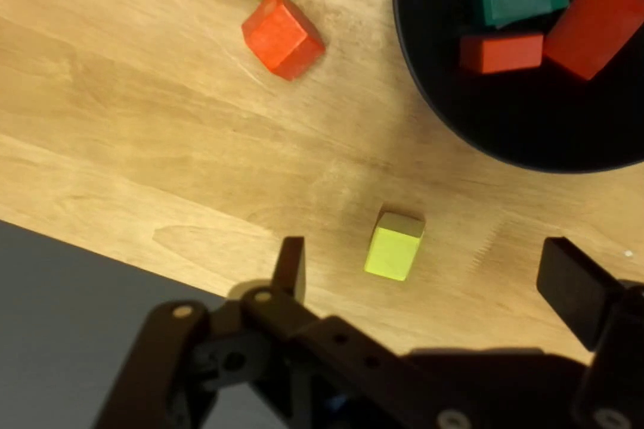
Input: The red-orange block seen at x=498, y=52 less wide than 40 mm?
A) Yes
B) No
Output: A
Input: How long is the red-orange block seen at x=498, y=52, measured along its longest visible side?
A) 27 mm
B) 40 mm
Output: B
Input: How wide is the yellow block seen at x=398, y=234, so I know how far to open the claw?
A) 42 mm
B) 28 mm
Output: B
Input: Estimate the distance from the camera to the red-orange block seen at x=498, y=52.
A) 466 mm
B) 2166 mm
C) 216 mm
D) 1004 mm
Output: C
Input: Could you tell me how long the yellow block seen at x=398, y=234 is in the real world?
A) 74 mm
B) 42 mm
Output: B
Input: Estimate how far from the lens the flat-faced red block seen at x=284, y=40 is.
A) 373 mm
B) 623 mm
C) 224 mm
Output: C
